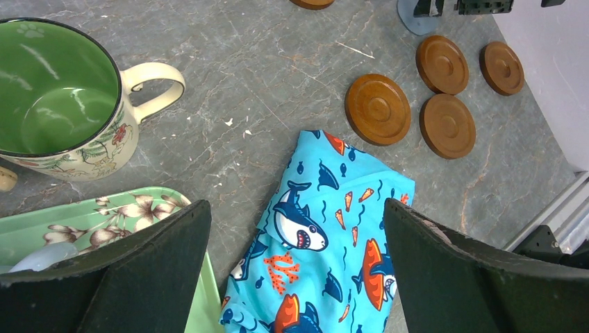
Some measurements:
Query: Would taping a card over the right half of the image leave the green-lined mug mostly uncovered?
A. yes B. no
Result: A
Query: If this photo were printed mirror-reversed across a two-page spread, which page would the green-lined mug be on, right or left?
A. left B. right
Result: B
